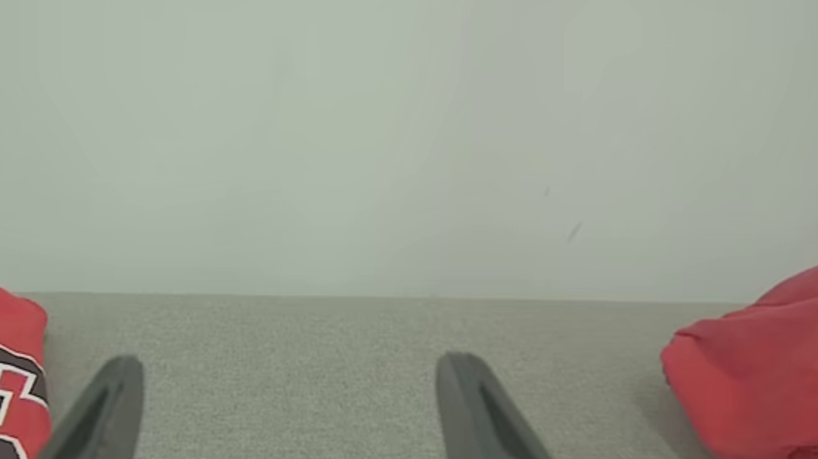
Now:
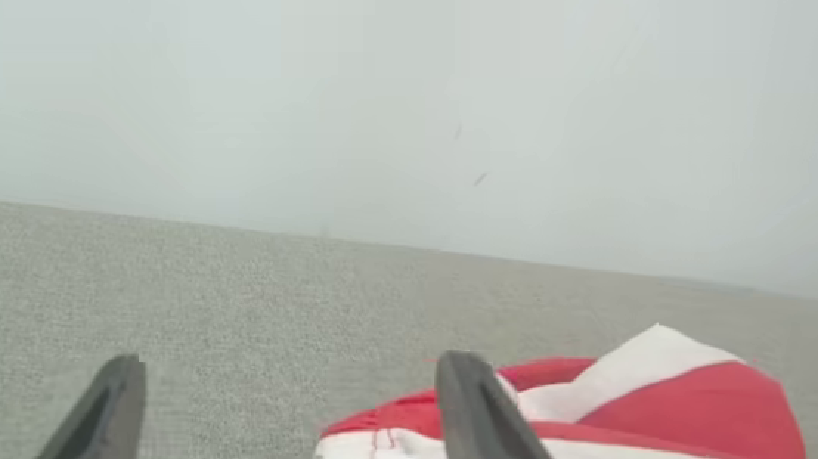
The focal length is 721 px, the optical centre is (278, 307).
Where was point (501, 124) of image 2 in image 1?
[588, 181]
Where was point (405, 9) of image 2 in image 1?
[485, 94]
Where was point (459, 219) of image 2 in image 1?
[561, 270]
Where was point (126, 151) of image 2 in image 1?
[257, 243]
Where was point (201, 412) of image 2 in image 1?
[347, 434]
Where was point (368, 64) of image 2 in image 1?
[458, 144]
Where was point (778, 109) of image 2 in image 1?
out of view
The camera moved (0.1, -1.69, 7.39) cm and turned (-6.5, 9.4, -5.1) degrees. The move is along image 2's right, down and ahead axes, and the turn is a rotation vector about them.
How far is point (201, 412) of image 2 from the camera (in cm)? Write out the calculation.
Match in image 1: (347, 434)
Lens distortion: small
With the camera's turn undone = (347, 434) rotated by (6.5, -9.4, 5.1) degrees = (221, 351)
Shift in y = 351 - 412 = -61 px
Pixels from centre = 351 - 307 = 44 px
Depth = (focal length × move down - pixels from centre × move ahead) / shift = (721 × (-1.69) - 44 × 7.39) / (-61) = (-1218.49 - 325.16) / (-61) = -1543.65 / (-61) = 25.3 cm
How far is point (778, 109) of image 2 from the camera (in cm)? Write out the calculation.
Match in image 1: out of view, so can't triangulate
Depth by eye ≈ 58.0 cm
